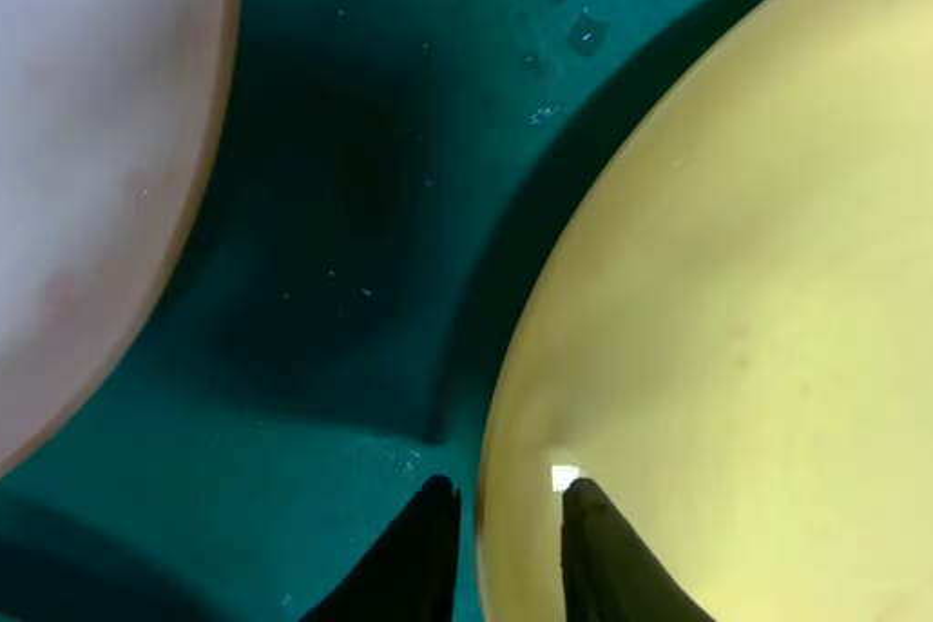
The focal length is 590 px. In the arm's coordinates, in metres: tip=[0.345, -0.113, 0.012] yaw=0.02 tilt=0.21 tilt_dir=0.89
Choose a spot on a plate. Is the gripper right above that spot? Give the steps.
Plate: at (799, 296)
Going straight down, the gripper lands at: (501, 484)
Offset right in the image ≈ 0.052 m
Offset up in the image ≈ 0.032 m
Image right, in the arm's axes = (cos(yaw), sin(yaw)) = (cos(0.02), sin(0.02)) = (1.000, 0.020)
Image up, in the arm's axes = (-sin(yaw), cos(yaw)) = (-0.020, 1.000)
Move = offset right × image right + offset up × image up = 0.052 × (1.000, 0.020) + 0.032 × (-0.020, 1.000) = (0.051, 0.033) m
New position = tip + move = (0.345, -0.113) + (0.051, 0.033) = (0.396, -0.080) m
Distance to move = √(0.051² + 0.033²) = 0.061 m
Lined up (within 0.02 m)? 0.061 ≥ 0.02, so no
